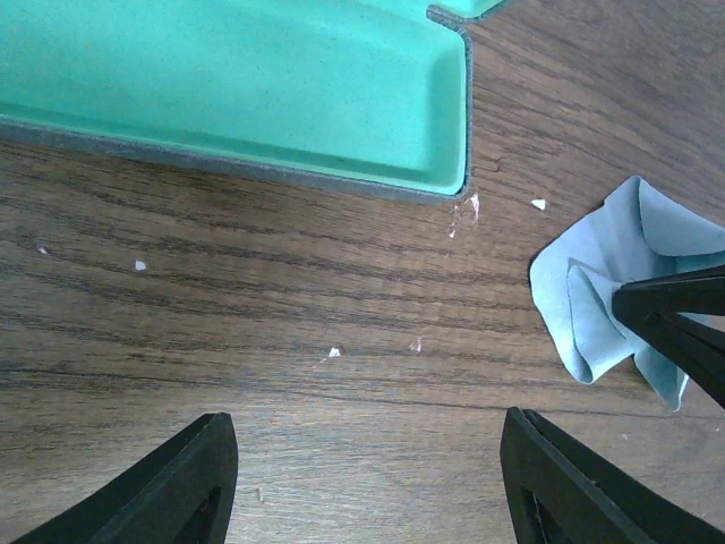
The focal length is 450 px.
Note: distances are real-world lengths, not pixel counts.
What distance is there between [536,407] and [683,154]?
0.174 meters

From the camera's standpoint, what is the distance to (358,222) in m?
0.163

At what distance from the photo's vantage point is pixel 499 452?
18.7 cm

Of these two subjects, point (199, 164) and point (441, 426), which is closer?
point (199, 164)

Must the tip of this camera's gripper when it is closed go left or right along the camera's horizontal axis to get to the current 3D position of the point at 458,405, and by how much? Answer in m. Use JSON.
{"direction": "right", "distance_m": 0.036}

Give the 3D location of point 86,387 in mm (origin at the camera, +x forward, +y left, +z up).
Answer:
(125, 80, -32)

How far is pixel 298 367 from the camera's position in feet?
0.498

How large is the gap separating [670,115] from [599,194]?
7.8cm

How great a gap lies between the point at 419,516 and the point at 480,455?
0.116ft

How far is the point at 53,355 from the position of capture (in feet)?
0.401

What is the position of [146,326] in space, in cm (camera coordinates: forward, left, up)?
(13.2, 6.6, -1.5)

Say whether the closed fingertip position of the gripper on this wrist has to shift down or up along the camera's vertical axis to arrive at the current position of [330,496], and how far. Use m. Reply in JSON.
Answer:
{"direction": "down", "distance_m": 0.043}

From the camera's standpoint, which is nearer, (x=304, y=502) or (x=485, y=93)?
(x=304, y=502)

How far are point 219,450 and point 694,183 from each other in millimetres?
290

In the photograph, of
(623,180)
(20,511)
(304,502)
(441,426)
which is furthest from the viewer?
(623,180)

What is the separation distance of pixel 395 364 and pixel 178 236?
89mm

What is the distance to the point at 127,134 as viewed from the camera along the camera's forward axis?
130mm

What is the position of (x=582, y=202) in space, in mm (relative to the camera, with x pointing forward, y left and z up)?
(214, -104, 36)

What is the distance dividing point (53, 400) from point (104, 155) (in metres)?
0.071

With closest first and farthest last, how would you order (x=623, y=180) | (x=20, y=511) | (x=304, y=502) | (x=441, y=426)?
(x=20, y=511) < (x=304, y=502) < (x=441, y=426) < (x=623, y=180)

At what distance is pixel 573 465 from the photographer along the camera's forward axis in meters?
0.066

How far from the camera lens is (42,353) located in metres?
0.121

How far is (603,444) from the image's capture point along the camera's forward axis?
0.706ft

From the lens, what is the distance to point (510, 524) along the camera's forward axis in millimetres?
190

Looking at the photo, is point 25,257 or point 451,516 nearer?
point 25,257

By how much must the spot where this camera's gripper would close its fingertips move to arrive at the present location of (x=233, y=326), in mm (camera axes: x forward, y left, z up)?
(48, 44, 18)

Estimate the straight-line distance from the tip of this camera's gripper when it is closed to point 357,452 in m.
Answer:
0.071
